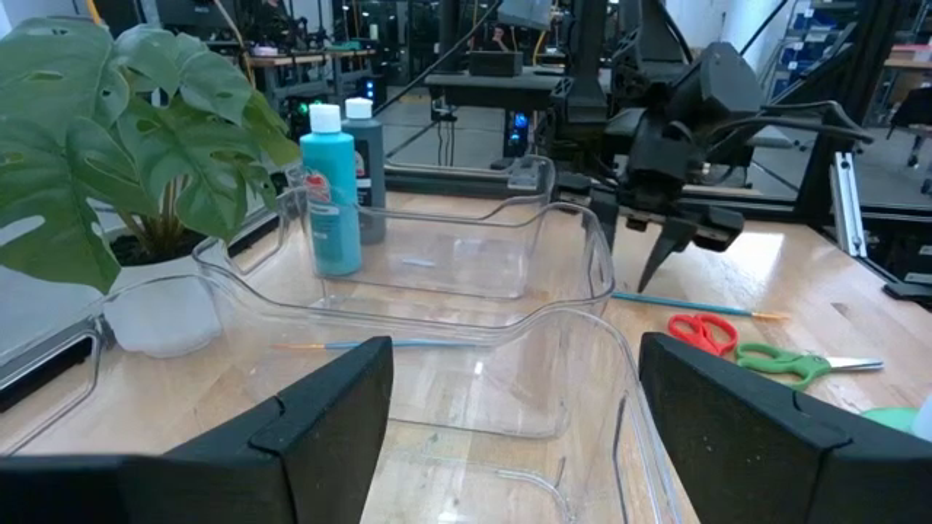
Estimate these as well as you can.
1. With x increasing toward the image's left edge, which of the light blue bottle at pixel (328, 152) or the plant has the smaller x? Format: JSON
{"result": "the light blue bottle"}
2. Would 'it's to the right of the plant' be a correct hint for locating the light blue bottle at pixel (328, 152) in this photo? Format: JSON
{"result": "yes"}
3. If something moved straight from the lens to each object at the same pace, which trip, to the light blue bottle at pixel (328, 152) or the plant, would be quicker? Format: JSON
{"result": "the plant"}
